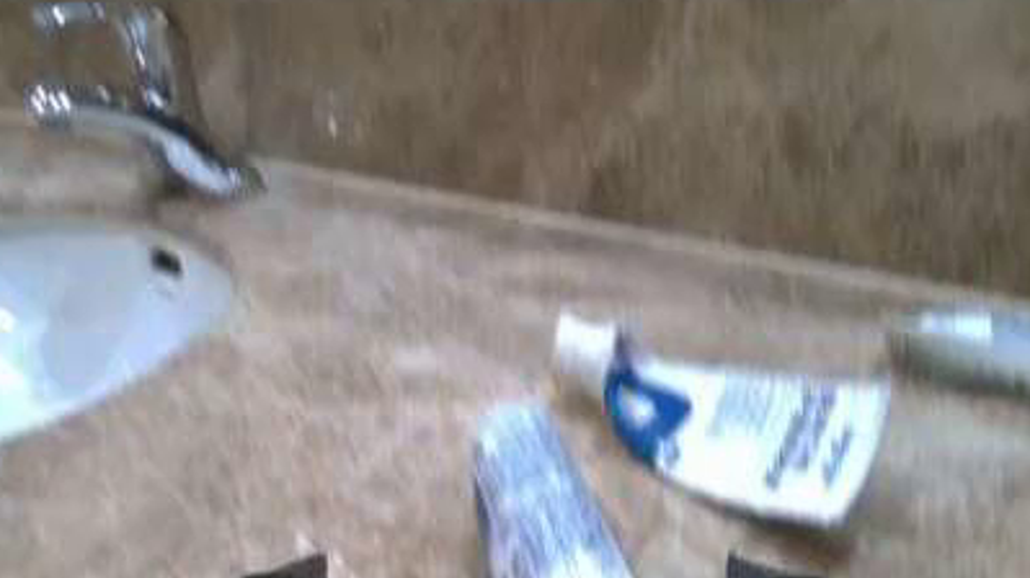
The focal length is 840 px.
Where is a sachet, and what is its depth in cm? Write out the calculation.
Location: (747, 432)
Edge pixels: (598, 401), (873, 460)
Span in the image = √((873 − 598)² + (460 − 401)²) = 281 px
Actual span ≈ 11.4 cm
Distance from the camera = focal length × actual span ÷ span in the image = 840 × 11.4 ÷ 281 = 34.1 cm
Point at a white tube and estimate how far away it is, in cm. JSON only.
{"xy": [556, 566], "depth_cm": 24.4}
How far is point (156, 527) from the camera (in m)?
0.339
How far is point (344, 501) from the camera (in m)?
0.343
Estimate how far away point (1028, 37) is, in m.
0.404
